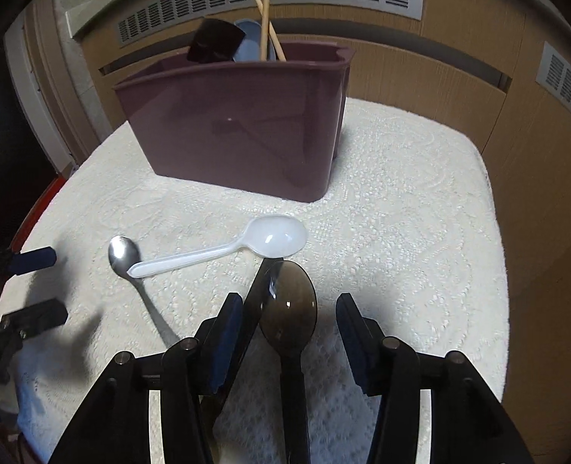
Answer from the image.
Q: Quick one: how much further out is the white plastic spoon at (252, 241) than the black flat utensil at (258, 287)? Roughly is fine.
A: The white plastic spoon at (252, 241) sits 1 inch further back.
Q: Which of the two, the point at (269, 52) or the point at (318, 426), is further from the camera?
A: That would be the point at (269, 52).
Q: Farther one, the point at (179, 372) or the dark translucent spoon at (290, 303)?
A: The dark translucent spoon at (290, 303) is the farther one.
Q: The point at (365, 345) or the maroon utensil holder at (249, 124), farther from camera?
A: The farther one is the maroon utensil holder at (249, 124).
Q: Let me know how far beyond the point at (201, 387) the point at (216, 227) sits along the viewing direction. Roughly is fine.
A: 4 inches behind.
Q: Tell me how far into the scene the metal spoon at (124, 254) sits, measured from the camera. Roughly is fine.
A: The camera is 6 inches from the metal spoon at (124, 254).
